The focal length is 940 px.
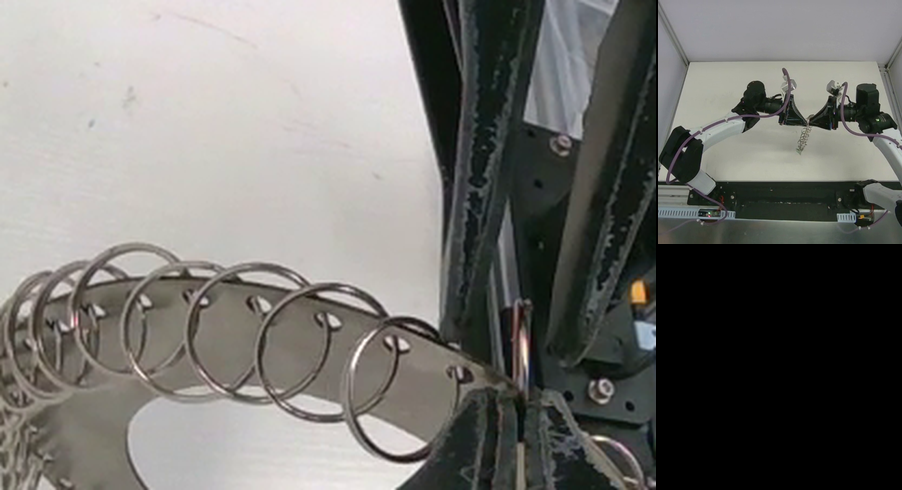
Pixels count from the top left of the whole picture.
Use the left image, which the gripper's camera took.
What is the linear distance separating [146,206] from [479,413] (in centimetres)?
34.0

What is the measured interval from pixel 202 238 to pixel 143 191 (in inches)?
1.30

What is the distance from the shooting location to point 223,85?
1.660ft

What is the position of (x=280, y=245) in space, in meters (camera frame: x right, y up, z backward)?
(-0.020, 0.000, -0.462)

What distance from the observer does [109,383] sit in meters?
0.183

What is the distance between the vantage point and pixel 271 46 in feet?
1.752

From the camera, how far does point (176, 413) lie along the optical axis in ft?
1.302

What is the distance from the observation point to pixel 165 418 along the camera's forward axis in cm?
39.5

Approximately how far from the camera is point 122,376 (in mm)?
179

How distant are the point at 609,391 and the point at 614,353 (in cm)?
2.5

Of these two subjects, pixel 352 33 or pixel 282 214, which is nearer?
pixel 282 214

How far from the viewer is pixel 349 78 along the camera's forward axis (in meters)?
0.543

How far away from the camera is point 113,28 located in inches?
19.65

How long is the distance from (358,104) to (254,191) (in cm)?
9.6

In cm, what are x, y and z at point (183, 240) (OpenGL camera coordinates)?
(-6.2, 0.1, -44.3)
